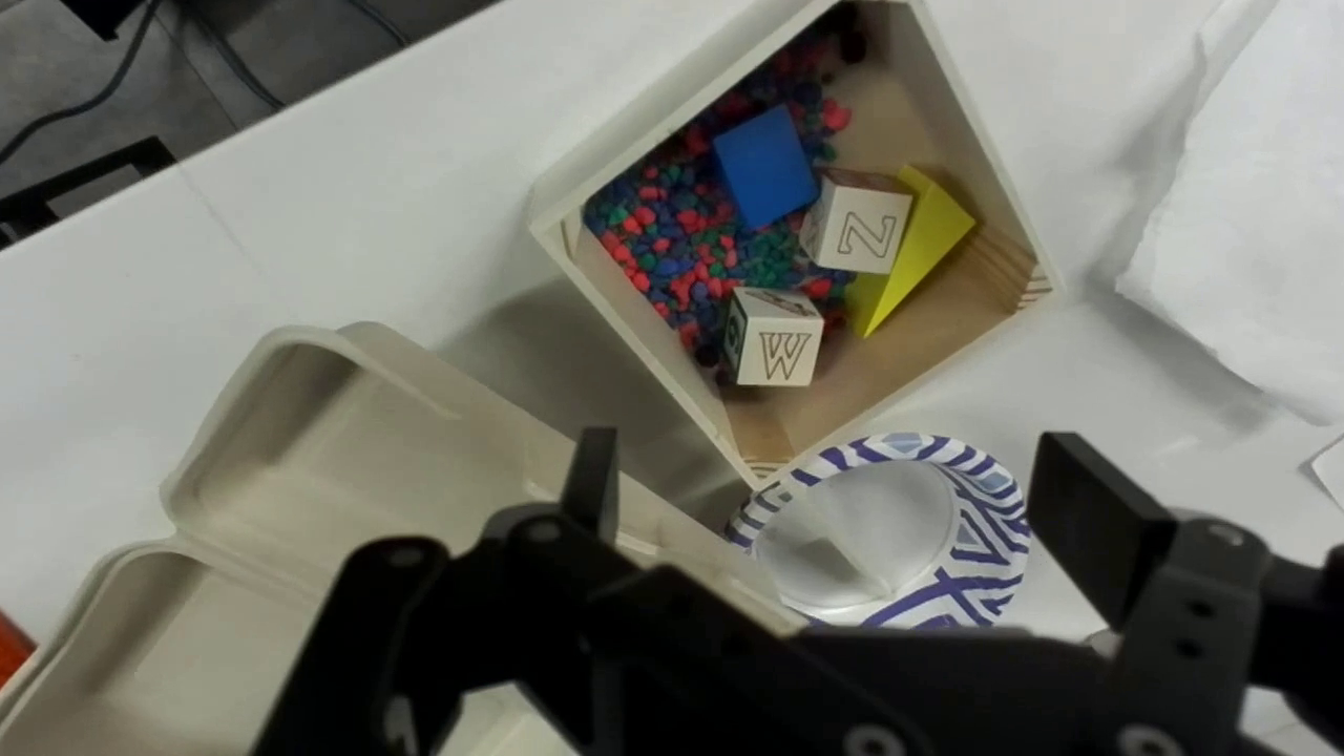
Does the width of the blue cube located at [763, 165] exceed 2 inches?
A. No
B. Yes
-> A.
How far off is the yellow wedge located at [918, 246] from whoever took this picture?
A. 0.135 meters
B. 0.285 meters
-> B.
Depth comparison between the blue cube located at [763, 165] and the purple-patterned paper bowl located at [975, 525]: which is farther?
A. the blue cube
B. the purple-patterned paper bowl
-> B.
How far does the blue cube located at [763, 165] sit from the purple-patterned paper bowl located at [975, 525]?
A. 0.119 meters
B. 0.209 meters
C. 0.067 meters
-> B.
